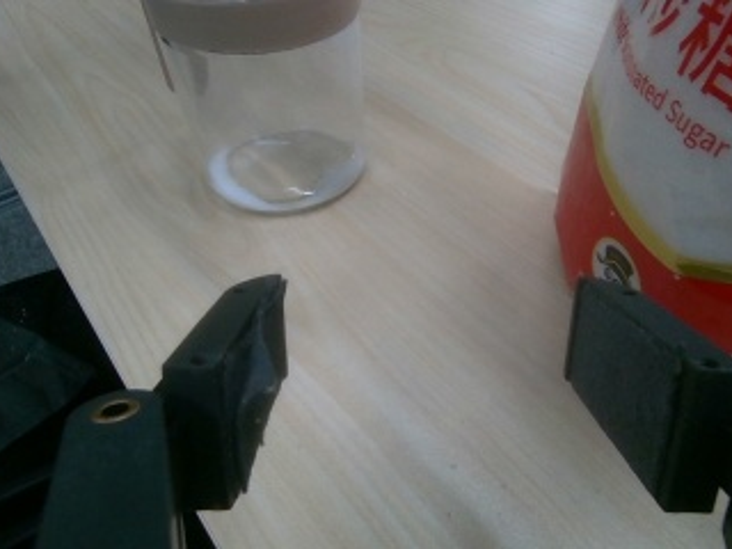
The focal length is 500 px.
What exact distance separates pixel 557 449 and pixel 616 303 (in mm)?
84

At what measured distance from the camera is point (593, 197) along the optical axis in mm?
154

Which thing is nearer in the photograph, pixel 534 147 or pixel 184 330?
pixel 184 330

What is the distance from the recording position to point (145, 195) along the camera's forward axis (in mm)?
237

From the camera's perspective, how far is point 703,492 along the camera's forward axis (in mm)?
70

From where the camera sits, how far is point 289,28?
0.541 feet

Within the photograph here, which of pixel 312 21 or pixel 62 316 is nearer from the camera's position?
pixel 312 21

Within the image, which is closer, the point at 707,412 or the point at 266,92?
the point at 707,412

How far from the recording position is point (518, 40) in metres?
0.329

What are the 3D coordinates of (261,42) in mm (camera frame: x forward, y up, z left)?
(166, 77, 35)

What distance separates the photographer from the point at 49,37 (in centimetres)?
35.2

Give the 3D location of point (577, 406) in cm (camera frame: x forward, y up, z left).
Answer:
(16.0, -4.3, -6.9)

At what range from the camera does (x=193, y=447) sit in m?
0.067

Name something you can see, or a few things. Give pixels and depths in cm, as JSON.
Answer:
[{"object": "jar", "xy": [271, 104], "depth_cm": 18.6}]

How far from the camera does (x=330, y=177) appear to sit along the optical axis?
8.65 inches

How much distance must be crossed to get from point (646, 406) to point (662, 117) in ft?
0.254

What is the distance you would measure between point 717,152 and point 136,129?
269 mm
